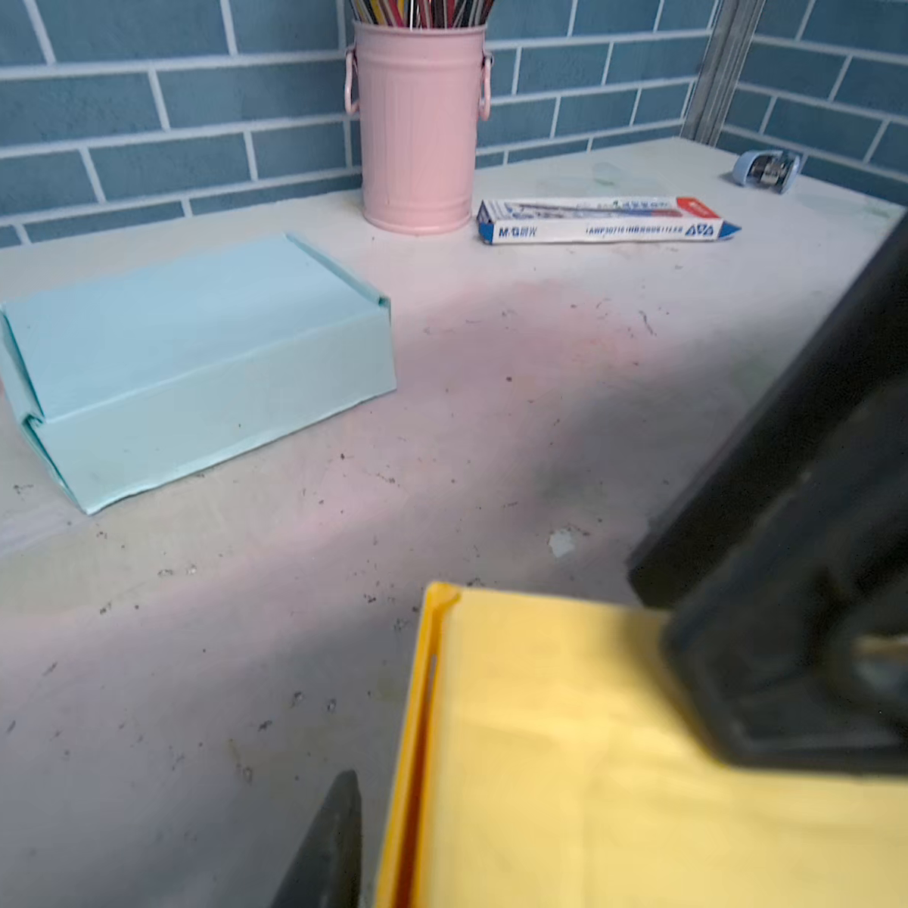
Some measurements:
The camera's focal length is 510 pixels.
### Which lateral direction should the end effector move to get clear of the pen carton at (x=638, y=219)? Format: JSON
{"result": "left"}

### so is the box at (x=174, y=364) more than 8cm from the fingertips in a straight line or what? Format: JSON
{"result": true}

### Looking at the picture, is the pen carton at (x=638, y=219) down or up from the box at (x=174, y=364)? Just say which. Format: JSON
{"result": "up"}

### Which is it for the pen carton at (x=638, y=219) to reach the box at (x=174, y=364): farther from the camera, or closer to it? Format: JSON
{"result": "closer"}

